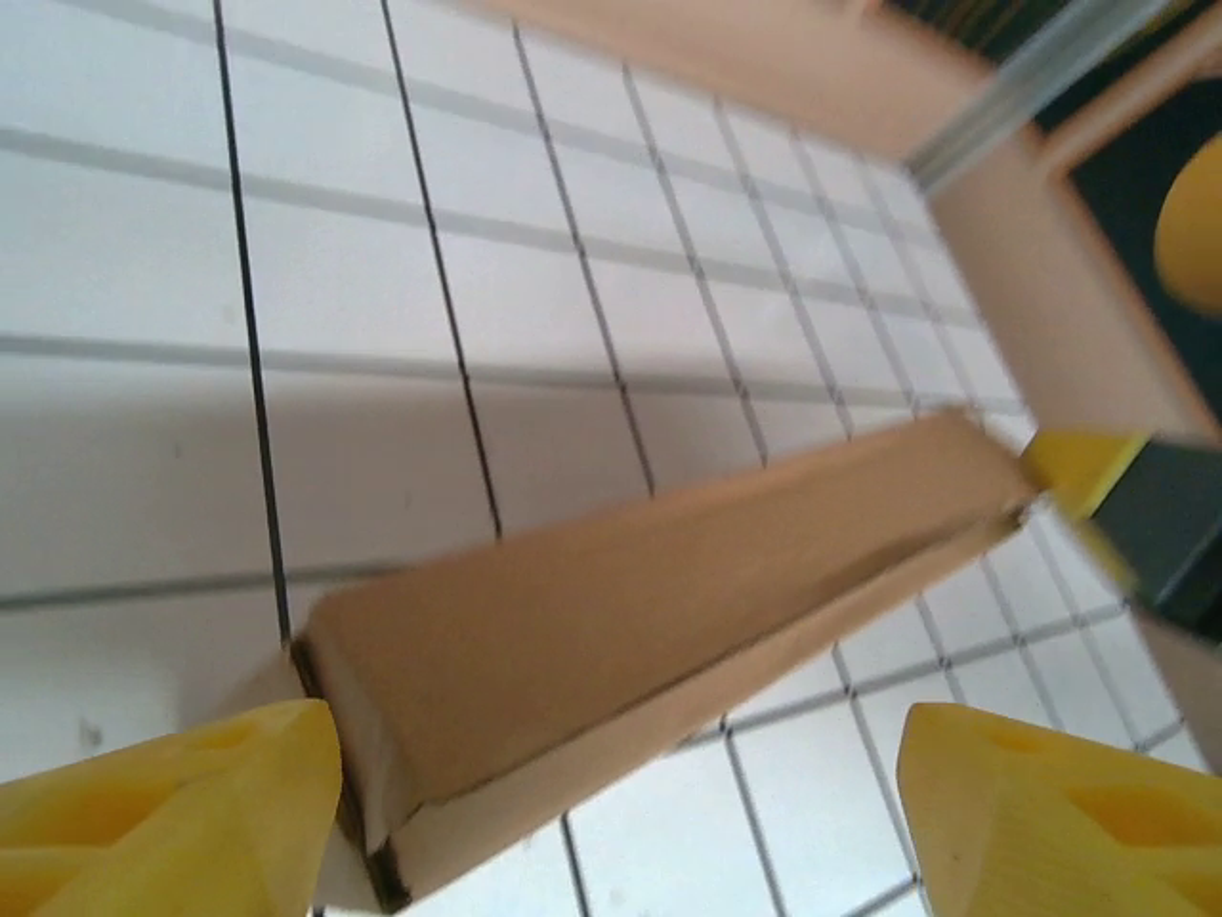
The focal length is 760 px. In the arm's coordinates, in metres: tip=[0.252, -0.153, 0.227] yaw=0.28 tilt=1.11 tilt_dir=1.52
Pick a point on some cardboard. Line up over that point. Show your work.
Cardboard: pixel (499, 679)
Where the gripper would land: (480, 783)
Error right in the picture ≈ 0.004 m
Error up in the picture ≈ 0.020 m
Picture right, in the arm's axes = (cos(yaw), sin(yaw)) = (cos(0.28), sin(0.28)) = (0.961, 0.276)
Picture up, in the arm's axes = (-sin(yaw), cos(yaw)) = (-0.276, 0.961)
Move = error right × picture right + error up × picture up = 0.004 × (0.961, 0.276) + 0.020 × (-0.276, 0.961) = (-0.002, 0.020) m
Target = tip + move = (0.252, -0.153) + (-0.002, 0.020) = (0.250, -0.133) m
Length of the move = √((-0.002)² + 0.020²) = 0.02010 m
Lined up before the move (within 0.02 m)? 0.02010 ≥ 0.02, so no
